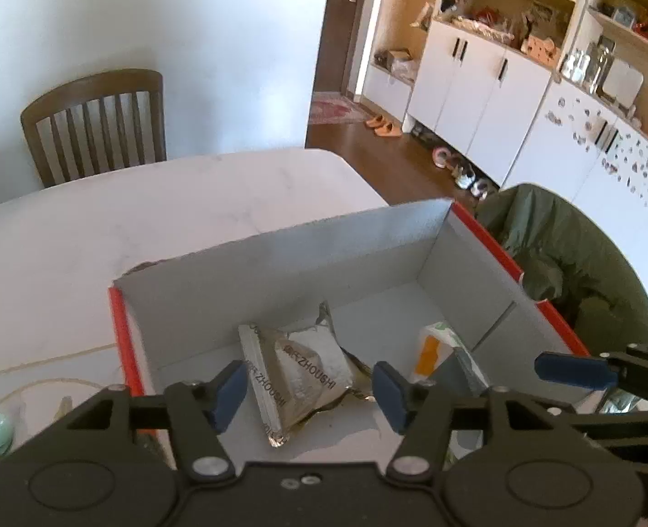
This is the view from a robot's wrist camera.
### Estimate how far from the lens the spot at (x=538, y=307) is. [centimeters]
Around 23 centimeters.

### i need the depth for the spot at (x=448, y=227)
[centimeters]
Around 30 centimeters.

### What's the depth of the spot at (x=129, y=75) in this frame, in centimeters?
Around 73 centimeters.

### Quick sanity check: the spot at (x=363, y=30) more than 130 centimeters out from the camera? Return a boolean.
True

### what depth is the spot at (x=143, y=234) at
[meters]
Around 0.35 meters.

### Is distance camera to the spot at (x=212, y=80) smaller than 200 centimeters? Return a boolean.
True

